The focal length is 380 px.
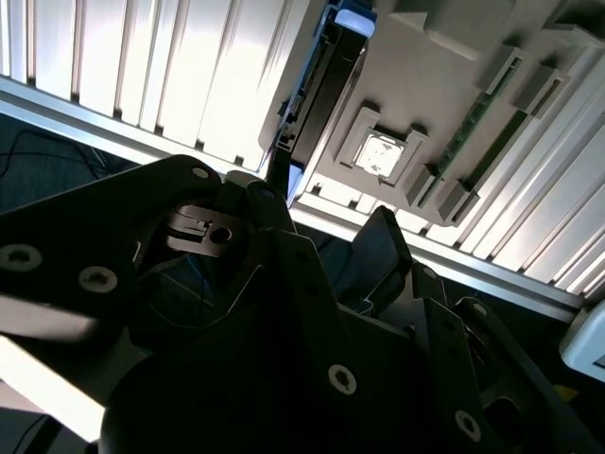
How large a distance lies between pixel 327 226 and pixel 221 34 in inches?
7.95

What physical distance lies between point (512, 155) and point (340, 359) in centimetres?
34.0

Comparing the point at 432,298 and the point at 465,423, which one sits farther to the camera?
the point at 432,298

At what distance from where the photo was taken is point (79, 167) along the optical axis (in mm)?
1293

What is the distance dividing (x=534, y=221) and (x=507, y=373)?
1.079 feet

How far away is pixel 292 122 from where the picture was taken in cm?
18.3

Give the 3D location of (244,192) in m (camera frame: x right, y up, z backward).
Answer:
(-0.017, 0.010, -0.115)

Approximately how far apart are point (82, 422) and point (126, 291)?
23 millimetres

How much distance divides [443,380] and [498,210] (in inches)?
13.34

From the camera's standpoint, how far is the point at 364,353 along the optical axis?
0.265 ft

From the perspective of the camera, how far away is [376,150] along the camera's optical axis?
326 mm

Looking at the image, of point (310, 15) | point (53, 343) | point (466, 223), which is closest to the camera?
point (53, 343)

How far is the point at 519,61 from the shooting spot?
27.3 cm

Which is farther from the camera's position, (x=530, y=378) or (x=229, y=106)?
(x=229, y=106)

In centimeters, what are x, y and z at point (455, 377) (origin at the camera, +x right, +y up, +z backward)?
(3.3, -3.2, -7.8)

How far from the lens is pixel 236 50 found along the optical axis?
31.0 centimetres

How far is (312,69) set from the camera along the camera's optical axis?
6.69 inches

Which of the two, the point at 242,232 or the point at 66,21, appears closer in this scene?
the point at 242,232

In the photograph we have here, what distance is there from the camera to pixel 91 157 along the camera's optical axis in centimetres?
127.1

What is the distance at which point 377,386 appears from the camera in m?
0.074

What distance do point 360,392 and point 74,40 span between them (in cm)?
37.3

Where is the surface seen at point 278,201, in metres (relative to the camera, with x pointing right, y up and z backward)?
(-0.007, 0.007, -0.116)

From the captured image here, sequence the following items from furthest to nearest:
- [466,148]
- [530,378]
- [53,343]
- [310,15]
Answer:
[466,148]
[310,15]
[530,378]
[53,343]
